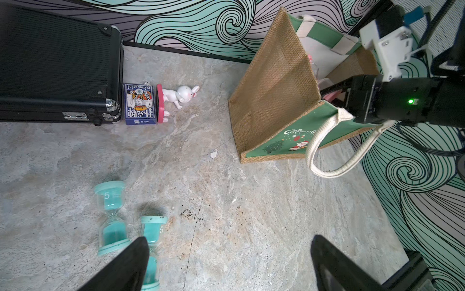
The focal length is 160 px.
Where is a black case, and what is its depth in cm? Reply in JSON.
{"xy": [50, 63], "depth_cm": 28.1}
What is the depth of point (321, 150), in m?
0.550
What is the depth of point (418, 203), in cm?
52.8
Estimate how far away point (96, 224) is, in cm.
27.0
